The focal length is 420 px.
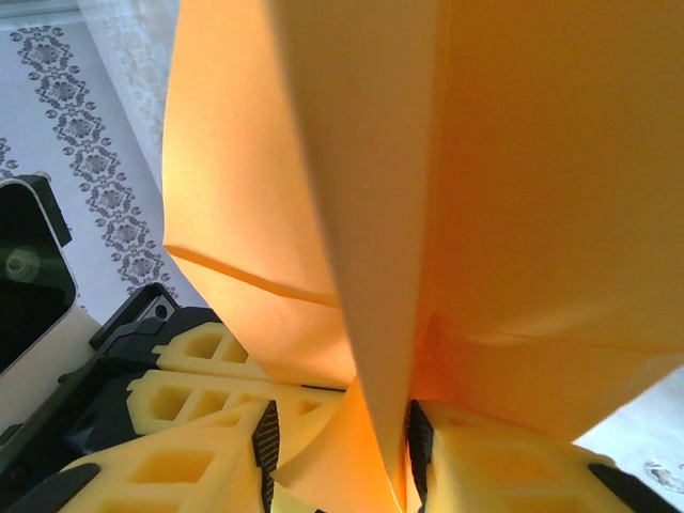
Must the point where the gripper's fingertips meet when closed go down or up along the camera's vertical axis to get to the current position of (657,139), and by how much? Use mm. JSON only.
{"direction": "up", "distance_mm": 55}

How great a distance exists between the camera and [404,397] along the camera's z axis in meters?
0.086

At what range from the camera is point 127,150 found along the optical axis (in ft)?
2.233

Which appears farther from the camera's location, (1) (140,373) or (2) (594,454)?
(1) (140,373)

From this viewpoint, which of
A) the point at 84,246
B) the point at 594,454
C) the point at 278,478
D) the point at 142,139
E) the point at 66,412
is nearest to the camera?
the point at 594,454

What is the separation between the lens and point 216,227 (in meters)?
0.084

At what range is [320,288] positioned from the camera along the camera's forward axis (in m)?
0.082

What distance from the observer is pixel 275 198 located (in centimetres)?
7.4

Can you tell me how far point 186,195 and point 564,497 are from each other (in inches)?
3.12

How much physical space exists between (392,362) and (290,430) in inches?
1.54

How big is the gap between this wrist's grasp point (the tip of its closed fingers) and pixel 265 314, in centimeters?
2.9

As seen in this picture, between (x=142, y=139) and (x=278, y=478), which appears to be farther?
(x=142, y=139)

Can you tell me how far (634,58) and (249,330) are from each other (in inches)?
3.63

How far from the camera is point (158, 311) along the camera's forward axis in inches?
6.79

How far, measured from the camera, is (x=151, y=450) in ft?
0.226

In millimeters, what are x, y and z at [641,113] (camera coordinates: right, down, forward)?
(50, -24, 69)

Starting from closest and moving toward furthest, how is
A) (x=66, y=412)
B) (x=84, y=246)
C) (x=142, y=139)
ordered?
(x=66, y=412) < (x=142, y=139) < (x=84, y=246)

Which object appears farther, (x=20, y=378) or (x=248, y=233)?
(x=20, y=378)

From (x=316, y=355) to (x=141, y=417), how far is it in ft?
0.166

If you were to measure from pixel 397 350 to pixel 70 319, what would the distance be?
4.76 inches

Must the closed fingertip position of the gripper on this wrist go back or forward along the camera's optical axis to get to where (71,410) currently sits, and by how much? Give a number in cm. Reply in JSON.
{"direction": "forward", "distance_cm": 2.4}

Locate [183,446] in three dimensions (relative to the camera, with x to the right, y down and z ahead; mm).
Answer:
(-27, 31, 71)

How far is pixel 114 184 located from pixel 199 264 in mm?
683

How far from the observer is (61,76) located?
0.646 meters

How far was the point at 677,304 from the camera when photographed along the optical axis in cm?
7.7

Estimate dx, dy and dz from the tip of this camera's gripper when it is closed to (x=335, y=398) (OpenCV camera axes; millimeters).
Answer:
(-2, 0, 14)

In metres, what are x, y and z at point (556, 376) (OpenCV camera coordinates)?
(0.047, 0.025, 0.091)
